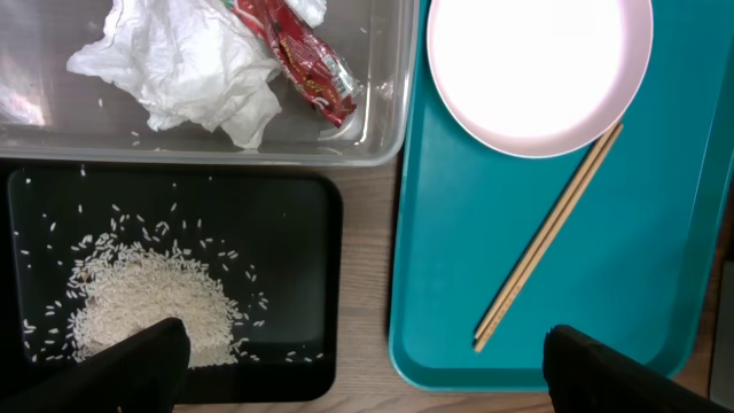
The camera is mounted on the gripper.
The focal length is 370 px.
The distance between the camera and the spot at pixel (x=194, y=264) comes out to 0.31 m.
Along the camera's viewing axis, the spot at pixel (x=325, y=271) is 0.33 m out.
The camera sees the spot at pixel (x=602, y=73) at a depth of 0.32 m.
